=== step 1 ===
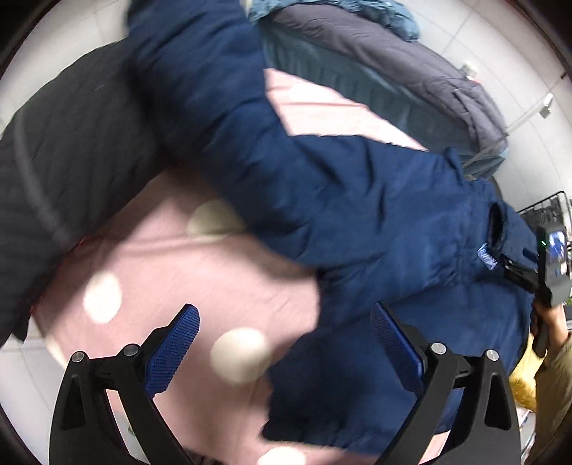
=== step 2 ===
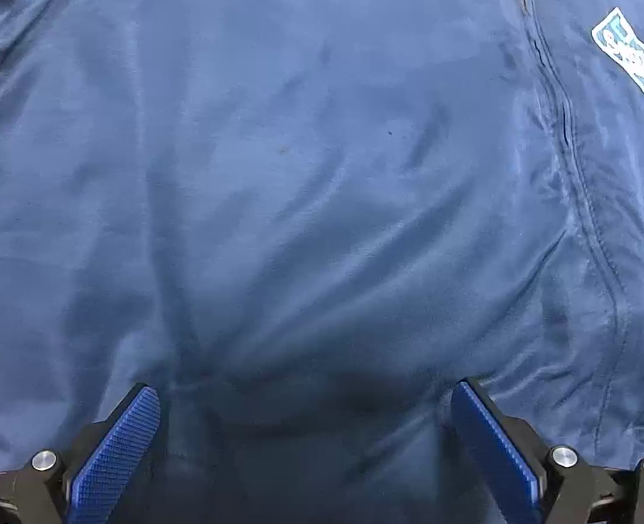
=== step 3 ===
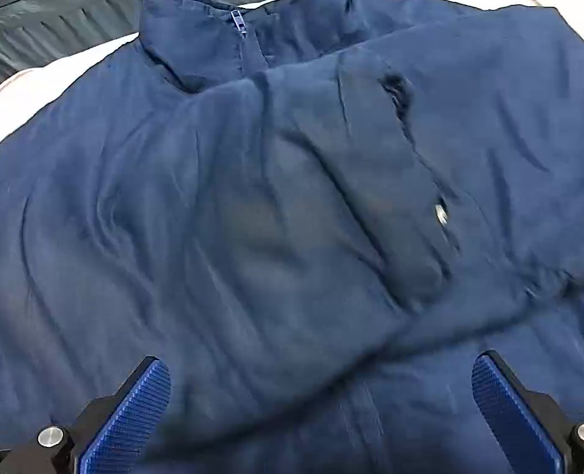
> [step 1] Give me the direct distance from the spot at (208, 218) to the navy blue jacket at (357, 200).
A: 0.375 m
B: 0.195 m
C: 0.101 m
B
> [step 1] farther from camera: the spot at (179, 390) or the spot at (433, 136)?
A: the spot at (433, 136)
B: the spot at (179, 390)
A
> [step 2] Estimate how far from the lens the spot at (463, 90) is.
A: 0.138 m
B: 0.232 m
A
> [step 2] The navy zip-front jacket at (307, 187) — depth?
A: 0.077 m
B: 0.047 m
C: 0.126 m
C
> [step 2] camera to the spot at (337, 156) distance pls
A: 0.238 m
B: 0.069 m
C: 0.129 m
C
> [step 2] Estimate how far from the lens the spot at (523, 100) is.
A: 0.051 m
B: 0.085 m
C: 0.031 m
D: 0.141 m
D
